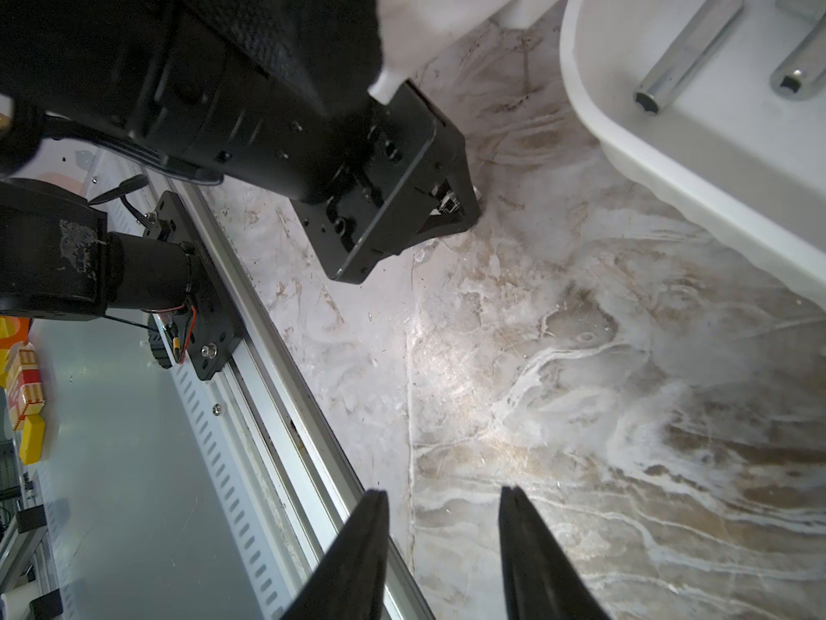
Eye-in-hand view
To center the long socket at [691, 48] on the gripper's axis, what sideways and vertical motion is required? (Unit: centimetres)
It's 11.2 cm to the right and 11.6 cm up.
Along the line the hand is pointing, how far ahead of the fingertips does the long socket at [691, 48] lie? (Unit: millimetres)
Around 131 mm forward.
